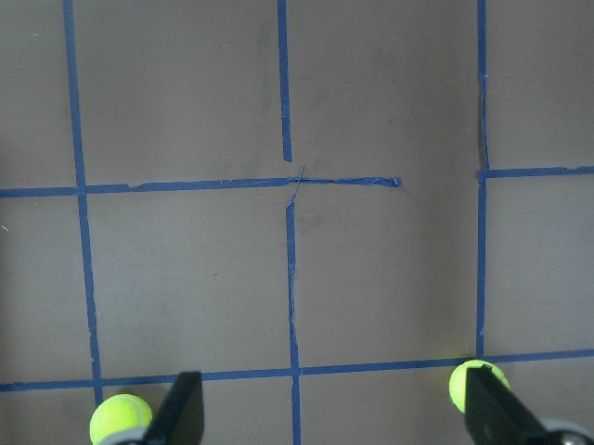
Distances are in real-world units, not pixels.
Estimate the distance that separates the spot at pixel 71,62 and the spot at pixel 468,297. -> Around 55.2cm, point to point.
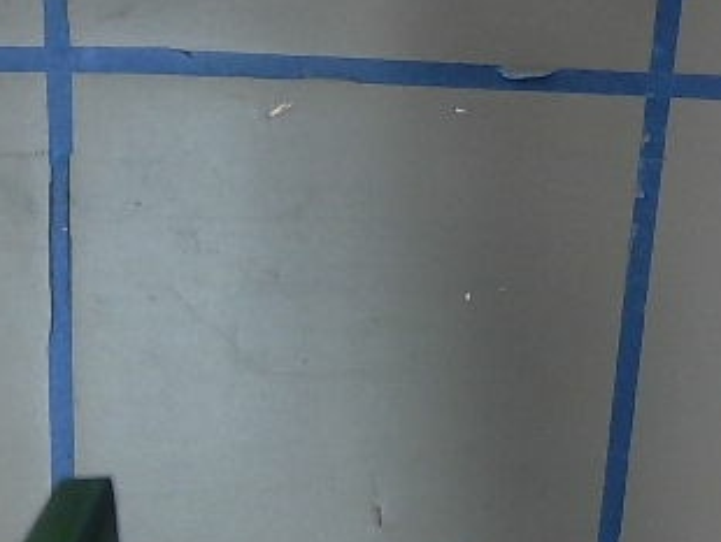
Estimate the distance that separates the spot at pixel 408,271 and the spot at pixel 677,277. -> Around 11.2cm, point to point.
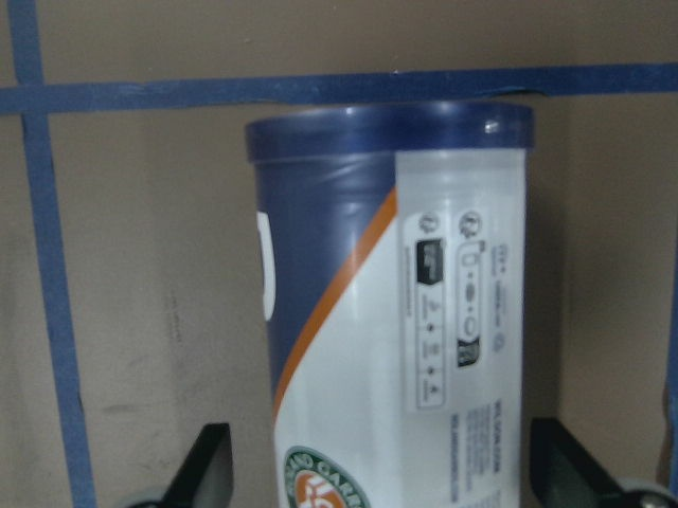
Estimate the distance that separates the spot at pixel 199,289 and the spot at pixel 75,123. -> Around 7.4cm, point to point.
